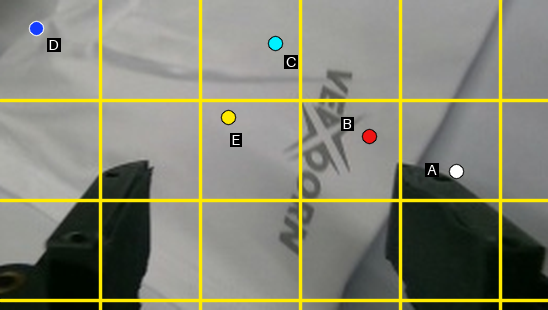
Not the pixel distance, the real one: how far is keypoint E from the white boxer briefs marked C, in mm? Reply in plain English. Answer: roughly 36 mm
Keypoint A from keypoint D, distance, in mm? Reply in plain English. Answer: roughly 219 mm
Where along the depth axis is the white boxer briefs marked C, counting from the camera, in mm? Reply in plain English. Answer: The depth is 185 mm.
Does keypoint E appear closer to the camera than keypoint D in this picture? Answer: Yes.
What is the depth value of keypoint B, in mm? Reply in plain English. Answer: Around 159 mm.
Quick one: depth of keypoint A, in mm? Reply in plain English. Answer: It's about 147 mm away.
